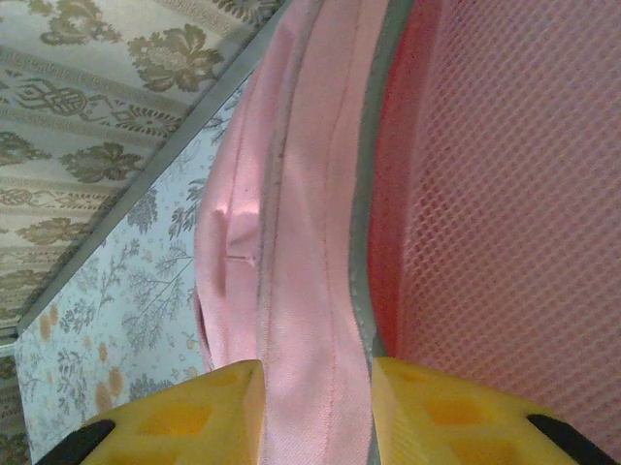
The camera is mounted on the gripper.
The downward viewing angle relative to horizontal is 53 deg.
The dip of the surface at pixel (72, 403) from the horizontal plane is 0 deg.
